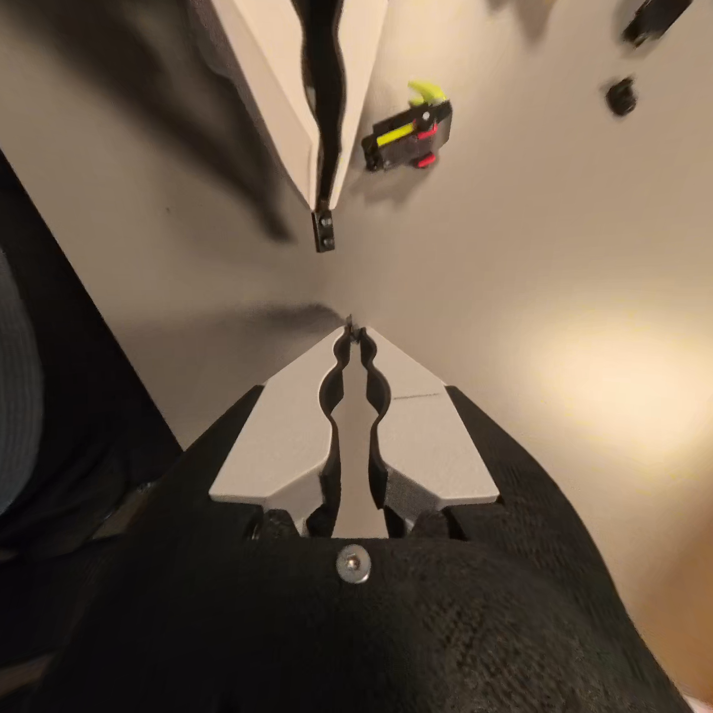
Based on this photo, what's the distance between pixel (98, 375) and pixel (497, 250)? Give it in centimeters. 27.7 centimeters
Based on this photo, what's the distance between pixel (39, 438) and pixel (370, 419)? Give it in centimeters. 22.3 centimeters
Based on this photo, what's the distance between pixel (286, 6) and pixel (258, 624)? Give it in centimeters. 13.9 centimeters
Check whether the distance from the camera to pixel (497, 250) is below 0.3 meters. yep
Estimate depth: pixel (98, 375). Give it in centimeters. 21.9 centimeters
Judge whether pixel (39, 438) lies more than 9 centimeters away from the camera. yep
